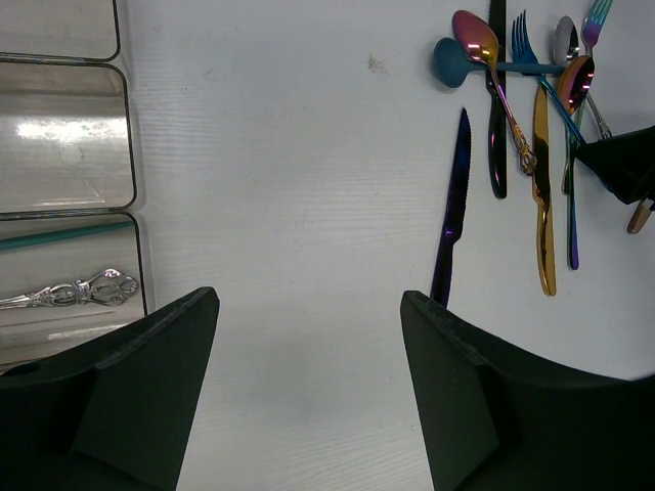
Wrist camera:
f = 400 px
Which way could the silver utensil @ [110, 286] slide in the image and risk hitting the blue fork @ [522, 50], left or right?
Right
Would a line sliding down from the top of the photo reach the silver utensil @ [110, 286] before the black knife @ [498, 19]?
No
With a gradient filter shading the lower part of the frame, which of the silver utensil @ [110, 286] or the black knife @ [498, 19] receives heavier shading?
The silver utensil
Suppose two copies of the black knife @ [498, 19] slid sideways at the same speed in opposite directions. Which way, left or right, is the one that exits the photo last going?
Left
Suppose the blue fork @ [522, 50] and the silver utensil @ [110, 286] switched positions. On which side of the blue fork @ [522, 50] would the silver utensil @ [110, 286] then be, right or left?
Right
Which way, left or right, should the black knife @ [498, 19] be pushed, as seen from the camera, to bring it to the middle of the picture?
Left
